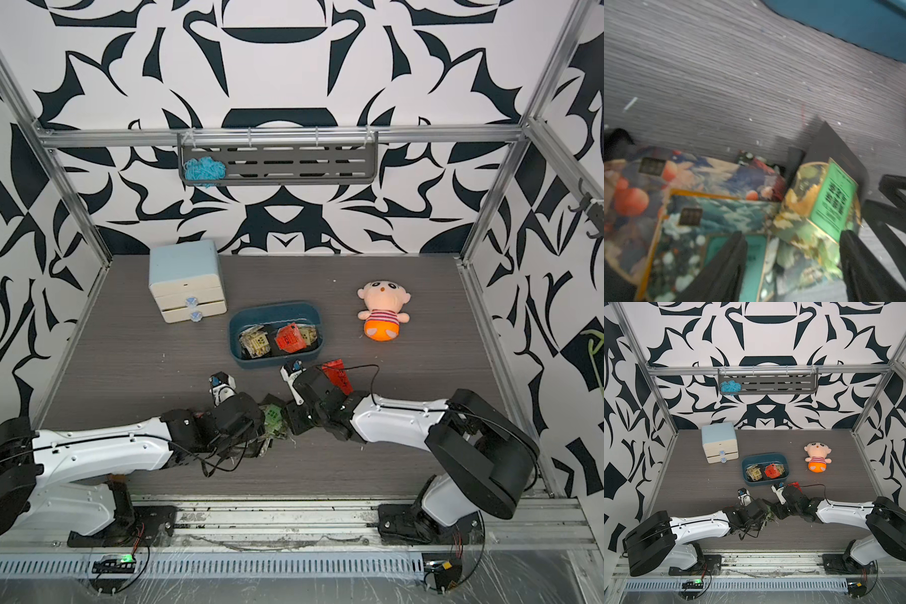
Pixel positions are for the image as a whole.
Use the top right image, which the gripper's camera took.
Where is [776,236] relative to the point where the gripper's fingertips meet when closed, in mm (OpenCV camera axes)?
(-5, 1, 10)

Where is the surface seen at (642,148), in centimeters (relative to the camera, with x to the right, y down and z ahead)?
(-5.8, -0.1, 10.4)

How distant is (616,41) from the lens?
4.34 inches

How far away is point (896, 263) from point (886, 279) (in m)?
0.079

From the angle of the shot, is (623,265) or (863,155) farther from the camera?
(863,155)

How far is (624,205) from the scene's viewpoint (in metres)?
0.094

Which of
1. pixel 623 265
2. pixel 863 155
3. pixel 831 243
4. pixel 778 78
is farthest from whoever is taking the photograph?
pixel 863 155

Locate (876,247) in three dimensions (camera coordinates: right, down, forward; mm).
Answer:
(129, 97, 160)

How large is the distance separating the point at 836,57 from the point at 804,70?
1.50 inches

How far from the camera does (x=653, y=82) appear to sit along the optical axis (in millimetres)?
115

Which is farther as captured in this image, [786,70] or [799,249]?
[786,70]

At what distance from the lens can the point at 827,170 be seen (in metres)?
0.120

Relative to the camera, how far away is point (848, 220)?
0.122 m

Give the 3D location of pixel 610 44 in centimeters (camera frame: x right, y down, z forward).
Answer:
(-7.8, -5.6, 11.0)

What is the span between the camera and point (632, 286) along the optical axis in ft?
0.292

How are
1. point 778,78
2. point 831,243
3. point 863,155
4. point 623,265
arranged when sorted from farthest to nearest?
point 863,155
point 778,78
point 831,243
point 623,265

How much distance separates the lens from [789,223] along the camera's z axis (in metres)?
0.105

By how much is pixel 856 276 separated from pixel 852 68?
0.525 ft

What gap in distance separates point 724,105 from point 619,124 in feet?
0.188

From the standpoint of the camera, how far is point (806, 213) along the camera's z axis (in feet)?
0.353

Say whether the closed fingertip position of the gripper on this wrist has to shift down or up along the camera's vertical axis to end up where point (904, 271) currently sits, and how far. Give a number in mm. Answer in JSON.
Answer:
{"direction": "down", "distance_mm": 30}

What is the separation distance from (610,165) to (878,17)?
0.628 feet

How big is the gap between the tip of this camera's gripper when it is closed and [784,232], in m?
0.009

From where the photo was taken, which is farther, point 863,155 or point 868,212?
point 863,155

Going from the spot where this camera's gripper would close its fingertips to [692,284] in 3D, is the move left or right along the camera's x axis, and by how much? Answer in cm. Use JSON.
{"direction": "left", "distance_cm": 4.1}

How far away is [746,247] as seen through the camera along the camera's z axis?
0.100 m

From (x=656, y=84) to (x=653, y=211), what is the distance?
0.225 ft
